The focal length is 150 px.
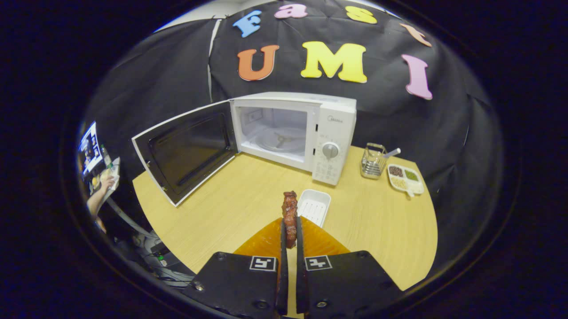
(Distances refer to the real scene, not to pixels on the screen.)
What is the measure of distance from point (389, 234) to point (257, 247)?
14.00 inches

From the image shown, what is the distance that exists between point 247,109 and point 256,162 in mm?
253

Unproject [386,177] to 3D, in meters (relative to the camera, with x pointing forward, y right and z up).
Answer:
(0.443, 0.386, -0.065)

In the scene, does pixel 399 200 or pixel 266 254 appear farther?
pixel 399 200

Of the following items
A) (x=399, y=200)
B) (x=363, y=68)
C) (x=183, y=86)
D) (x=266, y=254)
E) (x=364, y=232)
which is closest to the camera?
(x=266, y=254)

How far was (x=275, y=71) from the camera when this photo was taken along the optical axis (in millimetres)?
656

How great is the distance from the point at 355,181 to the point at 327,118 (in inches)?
10.60

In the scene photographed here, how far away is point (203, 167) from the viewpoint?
0.410 metres

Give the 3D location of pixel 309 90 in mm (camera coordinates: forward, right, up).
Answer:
(678, 129, 449)

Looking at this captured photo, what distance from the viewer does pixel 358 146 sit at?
0.748m

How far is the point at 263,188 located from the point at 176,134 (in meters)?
0.306

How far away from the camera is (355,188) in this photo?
0.407 m

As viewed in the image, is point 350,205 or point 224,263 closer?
point 224,263

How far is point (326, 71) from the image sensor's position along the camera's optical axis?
0.583m

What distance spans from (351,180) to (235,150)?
454mm

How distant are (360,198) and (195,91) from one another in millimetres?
1140

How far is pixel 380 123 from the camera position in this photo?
61.4 centimetres

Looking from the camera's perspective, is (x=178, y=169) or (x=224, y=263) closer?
(x=224, y=263)

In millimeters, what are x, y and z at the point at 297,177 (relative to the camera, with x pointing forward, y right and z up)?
(458, 41, -54)

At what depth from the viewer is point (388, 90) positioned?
489 millimetres

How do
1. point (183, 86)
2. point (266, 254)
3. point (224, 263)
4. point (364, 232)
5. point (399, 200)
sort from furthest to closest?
1. point (183, 86)
2. point (399, 200)
3. point (364, 232)
4. point (266, 254)
5. point (224, 263)

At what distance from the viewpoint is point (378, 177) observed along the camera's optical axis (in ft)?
1.426

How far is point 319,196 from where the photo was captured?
339 mm
